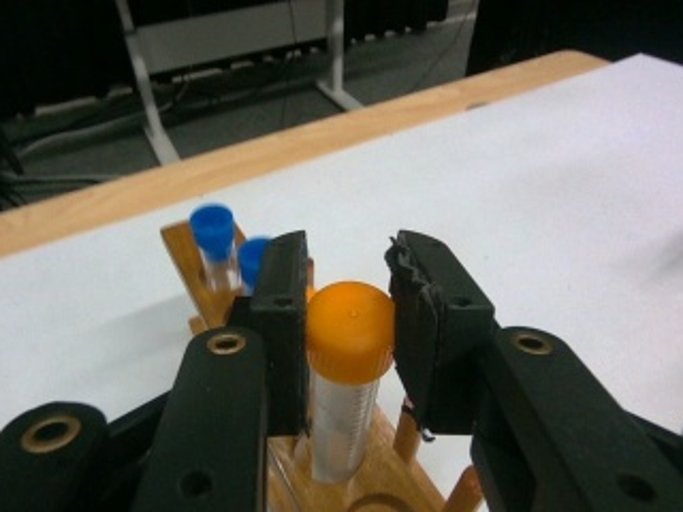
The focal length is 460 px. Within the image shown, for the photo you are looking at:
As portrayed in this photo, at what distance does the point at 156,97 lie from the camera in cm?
189.2

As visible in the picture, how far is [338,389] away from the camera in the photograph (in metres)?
0.09

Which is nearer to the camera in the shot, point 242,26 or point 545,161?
point 545,161

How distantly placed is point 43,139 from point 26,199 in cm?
38.0

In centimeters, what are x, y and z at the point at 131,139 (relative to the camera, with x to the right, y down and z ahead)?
(-80.4, -44.5, 171.2)

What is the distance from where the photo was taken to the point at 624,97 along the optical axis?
53.5 centimetres

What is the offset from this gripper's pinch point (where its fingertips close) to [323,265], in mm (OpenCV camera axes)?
(-15, -1, 217)

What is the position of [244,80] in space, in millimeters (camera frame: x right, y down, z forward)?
(-446, -804, 2087)

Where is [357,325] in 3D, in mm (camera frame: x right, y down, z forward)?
(3, 13, 87)

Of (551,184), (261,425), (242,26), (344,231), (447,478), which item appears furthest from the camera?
(242,26)

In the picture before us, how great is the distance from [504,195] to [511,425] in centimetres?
35.6

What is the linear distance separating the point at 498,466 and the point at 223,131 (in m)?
1.80

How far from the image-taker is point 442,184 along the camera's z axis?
0.41 metres

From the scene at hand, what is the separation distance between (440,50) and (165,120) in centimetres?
138.9

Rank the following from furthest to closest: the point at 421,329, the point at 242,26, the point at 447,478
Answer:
the point at 242,26, the point at 447,478, the point at 421,329

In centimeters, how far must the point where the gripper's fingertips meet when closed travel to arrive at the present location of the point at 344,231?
24.6

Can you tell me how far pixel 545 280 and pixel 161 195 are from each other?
33.1 cm

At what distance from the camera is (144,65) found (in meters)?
1.52

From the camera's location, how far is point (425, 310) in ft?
0.26

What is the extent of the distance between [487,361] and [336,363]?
0.090ft

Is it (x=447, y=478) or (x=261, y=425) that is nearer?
(x=261, y=425)

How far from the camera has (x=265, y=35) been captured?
5.475ft

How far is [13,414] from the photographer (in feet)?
0.79

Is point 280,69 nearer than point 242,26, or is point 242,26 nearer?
point 242,26

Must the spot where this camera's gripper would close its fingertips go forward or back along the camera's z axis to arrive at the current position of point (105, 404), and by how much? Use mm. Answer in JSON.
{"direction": "forward", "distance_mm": 133}

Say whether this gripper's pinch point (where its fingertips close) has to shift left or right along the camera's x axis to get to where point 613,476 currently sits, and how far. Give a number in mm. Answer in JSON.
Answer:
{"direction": "right", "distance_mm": 27}

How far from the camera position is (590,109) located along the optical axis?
513 millimetres
